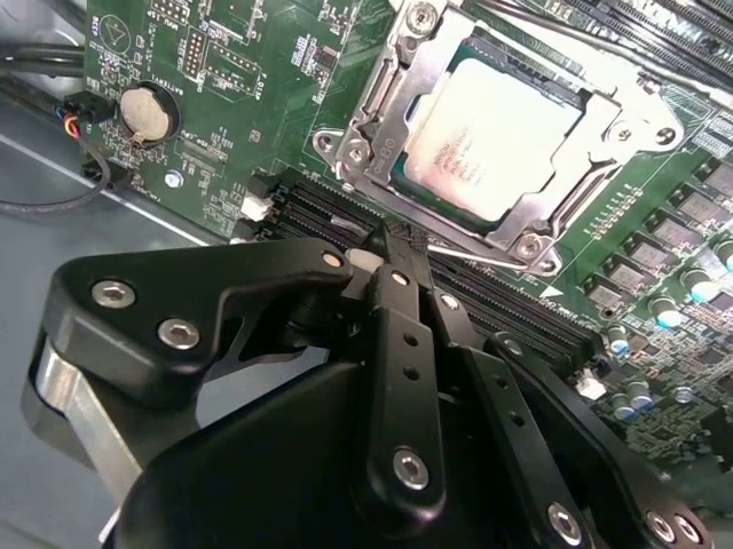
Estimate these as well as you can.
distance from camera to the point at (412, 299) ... 11.5 centimetres
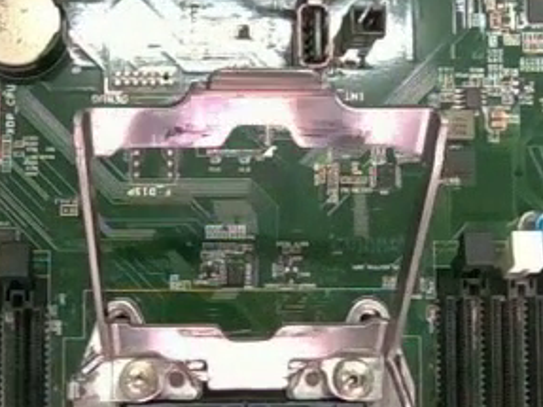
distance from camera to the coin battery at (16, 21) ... 16.4 centimetres
